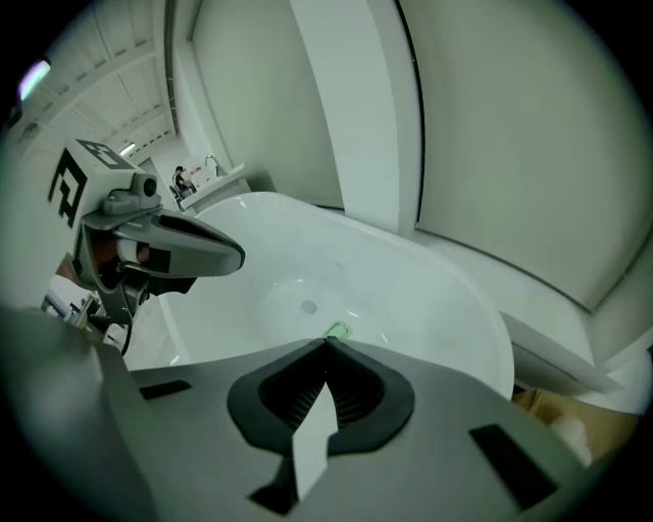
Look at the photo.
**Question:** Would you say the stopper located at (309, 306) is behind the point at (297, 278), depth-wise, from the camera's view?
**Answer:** no

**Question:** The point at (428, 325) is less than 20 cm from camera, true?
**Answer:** no

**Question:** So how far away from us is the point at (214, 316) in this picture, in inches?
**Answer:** The camera is 24.7 in from the point at (214, 316).

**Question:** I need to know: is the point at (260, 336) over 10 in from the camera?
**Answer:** yes

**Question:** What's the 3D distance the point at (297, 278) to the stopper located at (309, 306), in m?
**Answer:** Around 0.193 m, point to point.

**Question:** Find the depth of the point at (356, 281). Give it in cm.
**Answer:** Depth: 59.6 cm.

